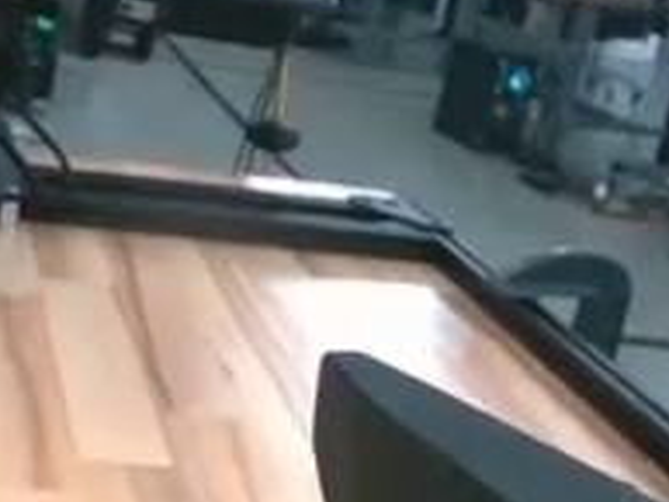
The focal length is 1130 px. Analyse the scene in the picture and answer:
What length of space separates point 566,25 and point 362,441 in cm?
495.1

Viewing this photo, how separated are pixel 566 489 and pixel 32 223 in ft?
2.281

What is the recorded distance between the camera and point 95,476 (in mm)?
467

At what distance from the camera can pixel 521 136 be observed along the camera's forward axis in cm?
502.6

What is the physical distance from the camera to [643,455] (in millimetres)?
626

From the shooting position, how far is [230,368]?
0.600m

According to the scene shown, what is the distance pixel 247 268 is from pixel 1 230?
16.4cm

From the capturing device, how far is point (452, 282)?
82.4cm

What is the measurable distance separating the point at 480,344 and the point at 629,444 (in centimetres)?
11.3

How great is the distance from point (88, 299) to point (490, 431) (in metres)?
0.572

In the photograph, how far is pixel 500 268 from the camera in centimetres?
80.0

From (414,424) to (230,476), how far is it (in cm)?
41.7

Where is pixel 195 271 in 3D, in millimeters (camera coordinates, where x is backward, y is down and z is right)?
(-724, 13, -89)

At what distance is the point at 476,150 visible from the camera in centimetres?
521.2

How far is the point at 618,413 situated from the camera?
2.146 feet

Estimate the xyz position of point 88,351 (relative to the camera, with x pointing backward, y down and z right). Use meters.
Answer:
(-0.579, 0.053, -0.127)

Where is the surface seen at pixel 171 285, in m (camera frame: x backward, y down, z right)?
(-0.693, 0.021, -0.100)

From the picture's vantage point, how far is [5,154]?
2.521 feet
